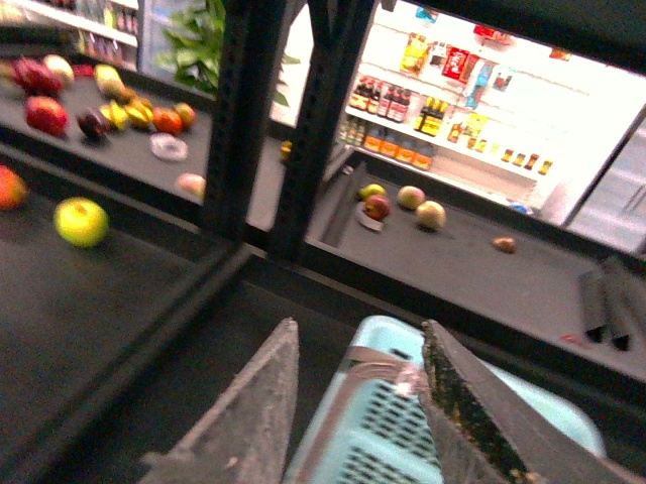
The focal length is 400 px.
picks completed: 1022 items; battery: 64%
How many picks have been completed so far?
So far, 1022 items have been picked.
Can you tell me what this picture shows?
A robot gripper reaches over a pale green basket in front of dark shelves of fruit, with bottles and packaged goods on bright white shelves behind.
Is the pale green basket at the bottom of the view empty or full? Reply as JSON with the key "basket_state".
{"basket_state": "empty"}
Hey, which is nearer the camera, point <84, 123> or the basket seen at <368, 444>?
the basket seen at <368, 444>
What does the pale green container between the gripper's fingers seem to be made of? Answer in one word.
Plastic
